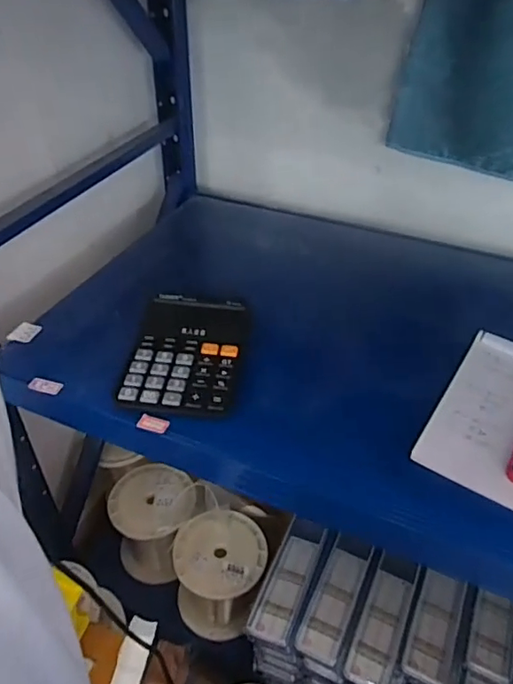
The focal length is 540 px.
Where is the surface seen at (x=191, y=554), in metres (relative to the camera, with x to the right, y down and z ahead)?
(-0.095, 0.312, 0.789)

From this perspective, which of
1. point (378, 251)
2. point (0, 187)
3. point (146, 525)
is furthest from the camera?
point (146, 525)

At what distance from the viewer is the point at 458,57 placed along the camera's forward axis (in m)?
0.70

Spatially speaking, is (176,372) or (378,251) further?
(378,251)

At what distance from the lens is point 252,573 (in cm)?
77.8

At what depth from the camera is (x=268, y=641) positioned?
67.6cm

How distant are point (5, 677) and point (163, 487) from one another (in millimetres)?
754

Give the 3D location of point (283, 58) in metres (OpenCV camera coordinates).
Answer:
(0.041, -0.436, 0.824)

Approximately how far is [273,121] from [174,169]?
0.19 m

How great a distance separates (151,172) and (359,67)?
371 mm

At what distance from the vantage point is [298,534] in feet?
2.55

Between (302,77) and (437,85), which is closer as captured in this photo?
(437,85)

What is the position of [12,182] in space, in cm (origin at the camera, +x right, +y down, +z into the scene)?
(-29.4, -19.2, 64.7)

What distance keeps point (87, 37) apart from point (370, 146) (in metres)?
0.44

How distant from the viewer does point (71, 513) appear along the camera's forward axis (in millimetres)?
904

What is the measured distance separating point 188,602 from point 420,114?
0.84 metres

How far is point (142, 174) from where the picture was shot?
2.949 ft

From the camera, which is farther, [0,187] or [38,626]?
[0,187]

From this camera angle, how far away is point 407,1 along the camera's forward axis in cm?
70.4

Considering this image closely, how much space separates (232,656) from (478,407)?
0.67 metres

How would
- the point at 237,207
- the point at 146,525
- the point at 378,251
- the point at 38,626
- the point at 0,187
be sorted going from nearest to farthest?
the point at 38,626
the point at 0,187
the point at 378,251
the point at 146,525
the point at 237,207

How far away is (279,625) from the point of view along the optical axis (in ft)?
2.26

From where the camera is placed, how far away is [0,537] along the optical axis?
0.551 ft
